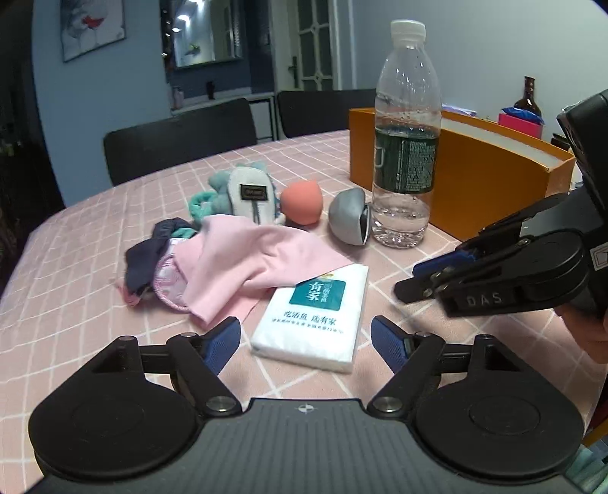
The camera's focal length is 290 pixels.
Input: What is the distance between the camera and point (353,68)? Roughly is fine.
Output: 45 inches.
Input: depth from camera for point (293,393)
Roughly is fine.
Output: 6 inches.
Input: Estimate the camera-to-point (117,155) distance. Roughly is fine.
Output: 22 inches.
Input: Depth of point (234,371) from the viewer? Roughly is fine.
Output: 7 inches.
